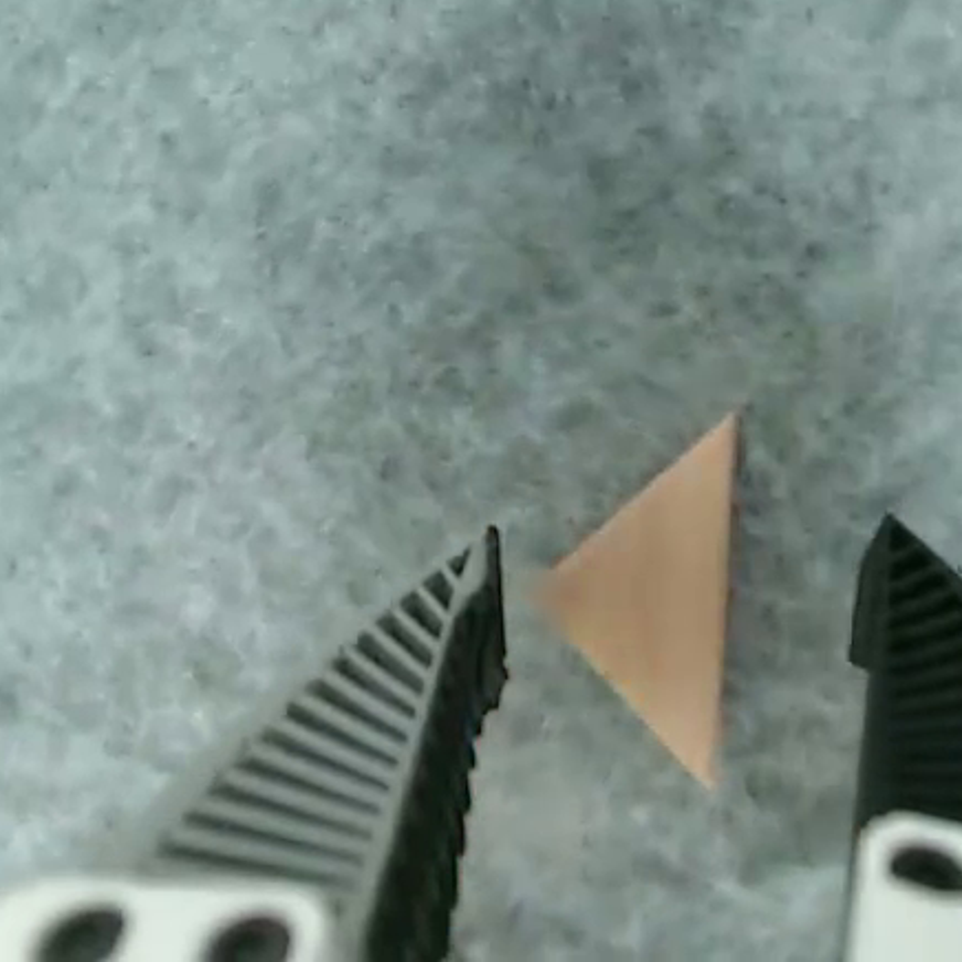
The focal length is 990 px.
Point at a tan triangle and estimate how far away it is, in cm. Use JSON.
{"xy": [660, 590], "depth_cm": 13.0}
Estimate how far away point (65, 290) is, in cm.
14.0
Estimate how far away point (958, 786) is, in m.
0.08
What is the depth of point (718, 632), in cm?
13.0
